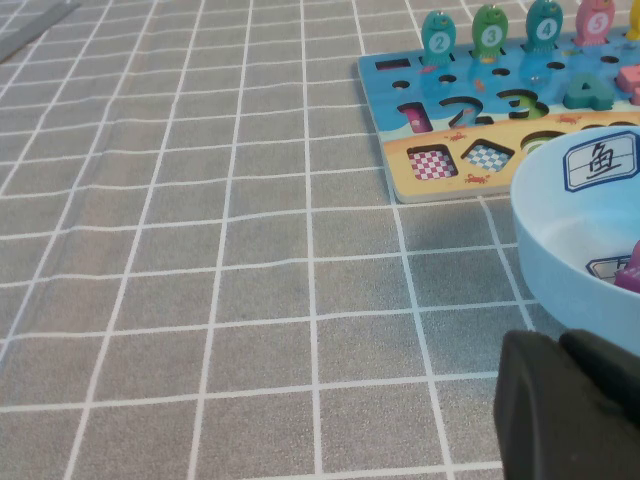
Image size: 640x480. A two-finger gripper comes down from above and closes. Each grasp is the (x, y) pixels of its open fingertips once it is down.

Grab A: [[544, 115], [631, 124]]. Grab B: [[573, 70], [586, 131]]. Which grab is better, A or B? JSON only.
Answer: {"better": "B", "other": "slips"}

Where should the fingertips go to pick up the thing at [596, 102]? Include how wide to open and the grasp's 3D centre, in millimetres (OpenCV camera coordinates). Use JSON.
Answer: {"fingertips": [[547, 95], [630, 102]], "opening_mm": 50, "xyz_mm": [172, -95, 396]}

